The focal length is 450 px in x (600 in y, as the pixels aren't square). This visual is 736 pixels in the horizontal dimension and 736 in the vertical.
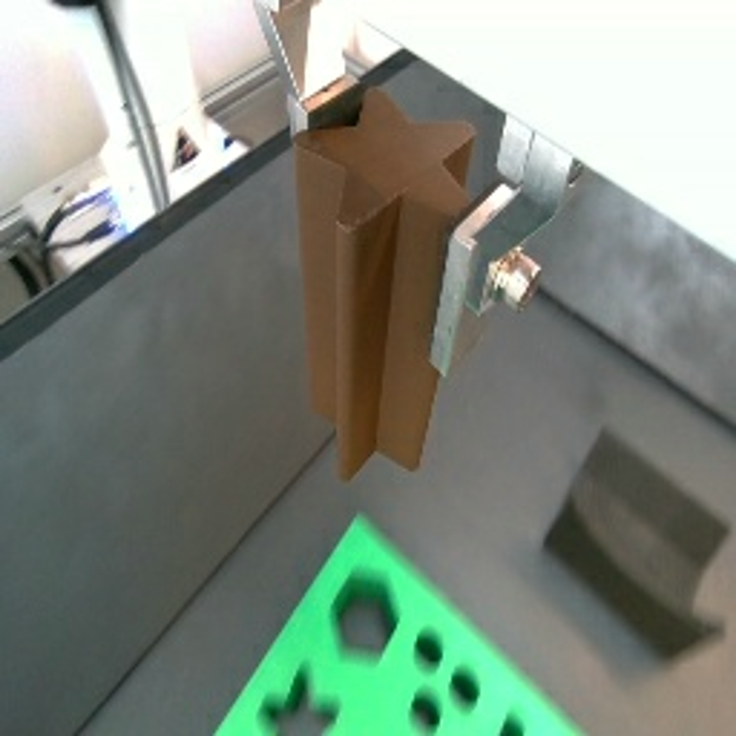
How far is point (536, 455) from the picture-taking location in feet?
1.559

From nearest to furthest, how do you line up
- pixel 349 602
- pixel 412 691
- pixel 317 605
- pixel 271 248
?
pixel 412 691 → pixel 317 605 → pixel 349 602 → pixel 271 248

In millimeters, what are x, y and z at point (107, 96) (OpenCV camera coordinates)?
(-272, -223, 482)

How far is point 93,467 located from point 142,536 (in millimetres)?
59

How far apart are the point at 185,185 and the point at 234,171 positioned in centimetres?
13.2

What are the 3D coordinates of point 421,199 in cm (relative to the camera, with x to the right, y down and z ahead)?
(1.7, -3.4, 12.0)

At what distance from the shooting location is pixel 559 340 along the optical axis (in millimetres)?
549

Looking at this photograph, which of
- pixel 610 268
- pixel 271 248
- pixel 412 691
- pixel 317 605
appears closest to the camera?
pixel 412 691

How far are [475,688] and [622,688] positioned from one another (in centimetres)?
13.9

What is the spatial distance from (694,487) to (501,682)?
0.926ft

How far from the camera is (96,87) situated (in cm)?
48.3

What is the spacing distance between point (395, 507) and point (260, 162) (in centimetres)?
29.1

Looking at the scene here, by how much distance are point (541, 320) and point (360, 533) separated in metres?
0.328

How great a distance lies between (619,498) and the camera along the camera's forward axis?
44.1cm

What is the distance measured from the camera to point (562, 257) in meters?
0.564

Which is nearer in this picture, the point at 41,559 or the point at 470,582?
the point at 41,559

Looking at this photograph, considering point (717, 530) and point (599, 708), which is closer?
point (599, 708)

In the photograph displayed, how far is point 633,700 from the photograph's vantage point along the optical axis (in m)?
0.368

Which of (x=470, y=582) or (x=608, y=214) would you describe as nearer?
(x=470, y=582)

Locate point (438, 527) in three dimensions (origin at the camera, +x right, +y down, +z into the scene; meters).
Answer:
(0.077, 0.114, 0.439)

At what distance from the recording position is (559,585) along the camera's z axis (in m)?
0.412

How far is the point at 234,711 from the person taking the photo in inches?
12.67

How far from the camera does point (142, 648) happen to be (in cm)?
38.2
